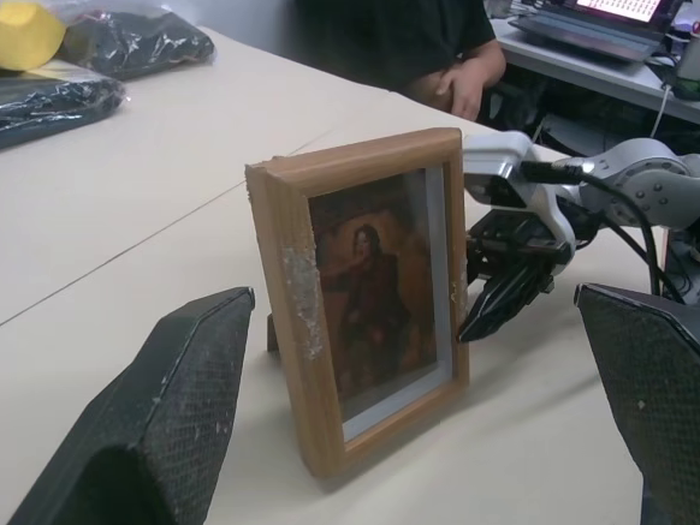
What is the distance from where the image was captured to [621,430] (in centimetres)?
8.5

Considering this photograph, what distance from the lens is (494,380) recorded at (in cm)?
31.5

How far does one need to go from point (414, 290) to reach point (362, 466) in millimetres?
102

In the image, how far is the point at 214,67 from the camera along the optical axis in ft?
2.222

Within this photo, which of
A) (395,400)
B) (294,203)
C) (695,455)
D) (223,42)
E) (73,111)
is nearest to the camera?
(695,455)

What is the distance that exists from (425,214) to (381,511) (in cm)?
15.5

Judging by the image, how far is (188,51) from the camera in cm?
67.0

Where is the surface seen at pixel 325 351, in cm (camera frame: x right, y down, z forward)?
(-1.2, 4.2, 22.5)

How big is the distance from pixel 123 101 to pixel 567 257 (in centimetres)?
52.0

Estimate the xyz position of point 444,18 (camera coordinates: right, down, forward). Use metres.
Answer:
(0.200, -0.520, 1.002)

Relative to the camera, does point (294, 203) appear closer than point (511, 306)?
Yes

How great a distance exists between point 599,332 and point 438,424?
21.2 cm

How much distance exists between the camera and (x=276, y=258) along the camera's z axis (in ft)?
0.662

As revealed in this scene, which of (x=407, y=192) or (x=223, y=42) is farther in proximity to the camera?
(x=223, y=42)

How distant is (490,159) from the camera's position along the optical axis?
0.288 m

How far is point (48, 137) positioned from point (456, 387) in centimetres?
46.9

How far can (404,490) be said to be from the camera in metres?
0.252

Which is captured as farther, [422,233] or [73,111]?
[73,111]

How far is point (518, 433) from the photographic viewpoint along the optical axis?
0.944 feet

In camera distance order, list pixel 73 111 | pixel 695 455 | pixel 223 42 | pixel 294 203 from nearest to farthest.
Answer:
pixel 695 455 → pixel 294 203 → pixel 73 111 → pixel 223 42

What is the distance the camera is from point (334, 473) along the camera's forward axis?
9.43 inches

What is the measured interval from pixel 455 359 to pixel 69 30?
660mm

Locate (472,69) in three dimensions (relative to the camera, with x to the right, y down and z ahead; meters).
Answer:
(0.265, -0.422, 1.025)
